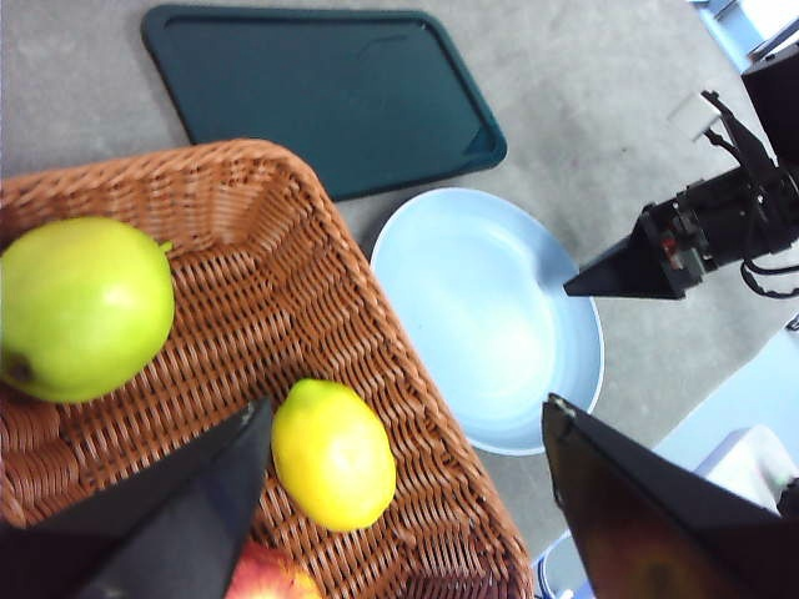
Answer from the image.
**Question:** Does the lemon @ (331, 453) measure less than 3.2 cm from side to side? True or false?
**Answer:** False.

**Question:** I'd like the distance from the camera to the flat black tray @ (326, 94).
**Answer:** 0.440 m.

